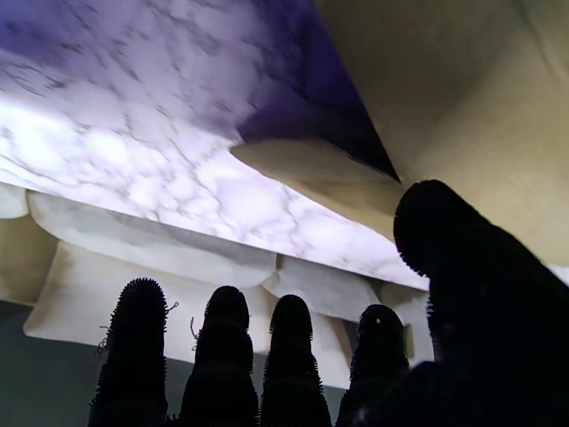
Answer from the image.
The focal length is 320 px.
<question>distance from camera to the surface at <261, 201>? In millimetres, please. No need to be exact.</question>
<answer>Seen from the camera, the surface at <261, 201> lies at a depth of 276 mm.</answer>
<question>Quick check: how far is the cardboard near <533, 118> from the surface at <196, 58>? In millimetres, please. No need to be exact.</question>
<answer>Measured point to point, the cardboard near <533, 118> and the surface at <196, 58> are 155 mm apart.</answer>
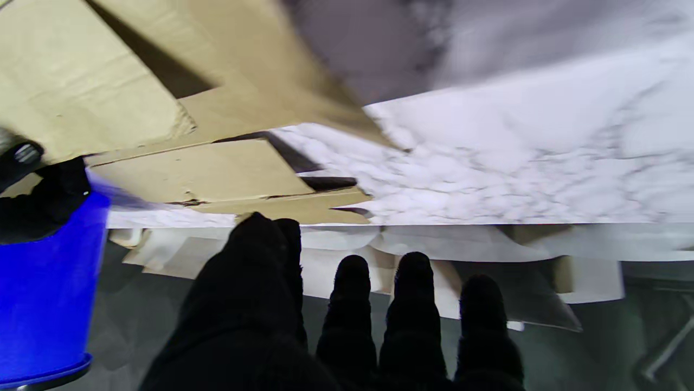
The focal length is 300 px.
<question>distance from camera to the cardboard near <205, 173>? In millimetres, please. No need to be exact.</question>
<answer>Seen from the camera, the cardboard near <205, 173> lies at a depth of 362 mm.</answer>
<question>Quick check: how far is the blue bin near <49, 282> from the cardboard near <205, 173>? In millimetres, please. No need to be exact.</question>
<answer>Measured point to point, the blue bin near <49, 282> and the cardboard near <205, 173> are 300 mm apart.</answer>
